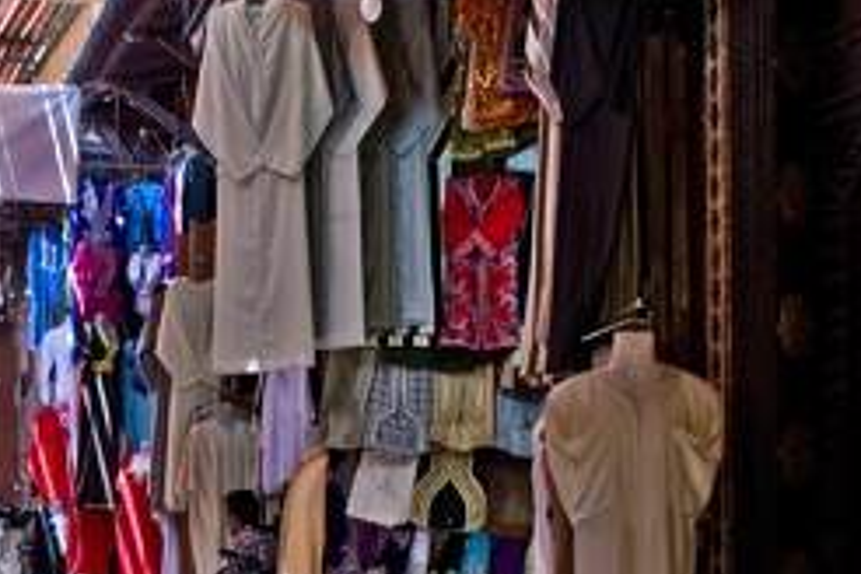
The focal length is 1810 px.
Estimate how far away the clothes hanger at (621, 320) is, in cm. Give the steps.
Edge pixels: (583, 347), (649, 303)
Actual size: about 23.9 cm
Apparent size = sqrt((649 - 583)^2 + (347 - 303)^2) = 79 px
Depth = focal length * actual size / apparent size = 1810 * 23.9 / 79 = 547.6 cm
